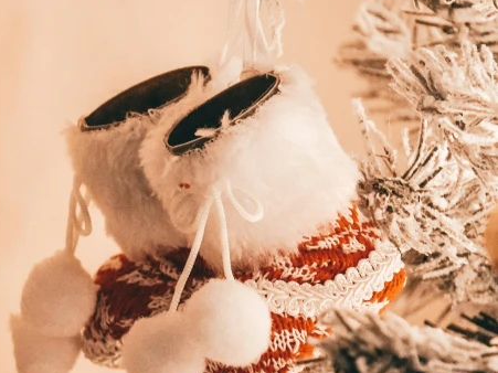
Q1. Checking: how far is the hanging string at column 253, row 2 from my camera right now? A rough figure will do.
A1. 0.36 metres.

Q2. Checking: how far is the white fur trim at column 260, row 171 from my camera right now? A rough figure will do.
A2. 0.34 metres.

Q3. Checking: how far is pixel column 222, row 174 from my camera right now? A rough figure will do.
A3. 0.33 metres.

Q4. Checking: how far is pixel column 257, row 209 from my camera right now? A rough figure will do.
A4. 0.34 metres.

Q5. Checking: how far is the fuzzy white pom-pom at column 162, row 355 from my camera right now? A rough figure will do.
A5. 0.33 metres.

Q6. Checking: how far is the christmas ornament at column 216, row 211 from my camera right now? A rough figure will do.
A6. 0.34 metres.

